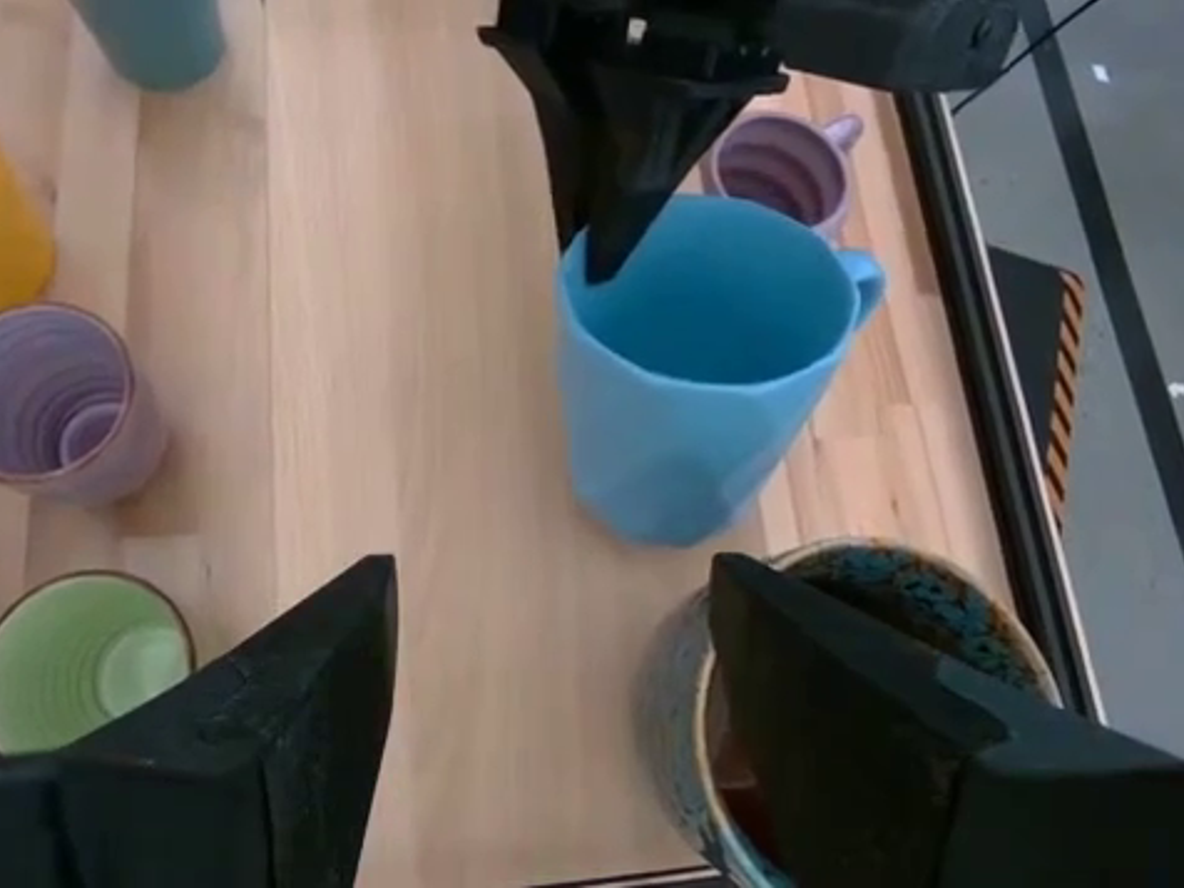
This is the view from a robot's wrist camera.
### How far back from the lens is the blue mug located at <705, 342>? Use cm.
Somewhere near 29.2 centimetres.

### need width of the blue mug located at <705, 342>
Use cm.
About 8.4 centimetres across.

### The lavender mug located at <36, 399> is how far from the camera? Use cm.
41.2 centimetres or so.

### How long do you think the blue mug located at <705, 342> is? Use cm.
Estimated 11.9 centimetres.

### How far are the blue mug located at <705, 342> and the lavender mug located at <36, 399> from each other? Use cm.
Roughly 33.1 centimetres.

